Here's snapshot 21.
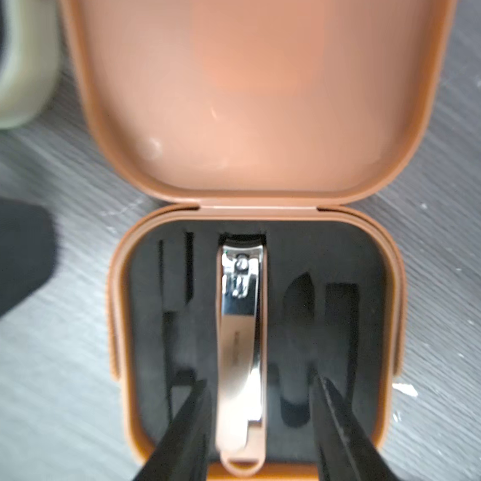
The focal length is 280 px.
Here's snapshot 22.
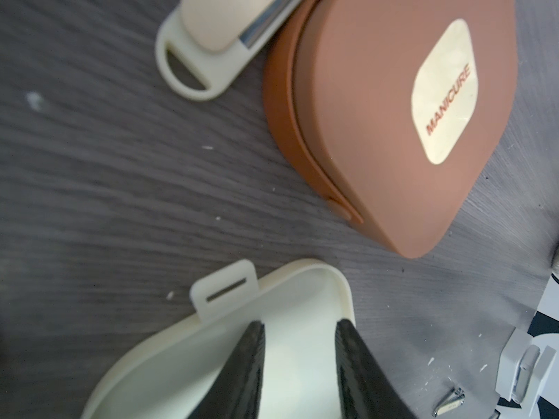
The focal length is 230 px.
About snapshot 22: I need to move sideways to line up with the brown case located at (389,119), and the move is 2.9 cm to the right.
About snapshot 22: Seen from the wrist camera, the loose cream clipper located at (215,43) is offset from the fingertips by 2.0 cm to the left.
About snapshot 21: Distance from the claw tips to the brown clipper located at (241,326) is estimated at 2.3 cm.
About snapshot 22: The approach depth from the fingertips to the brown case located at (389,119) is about 1.2 cm.
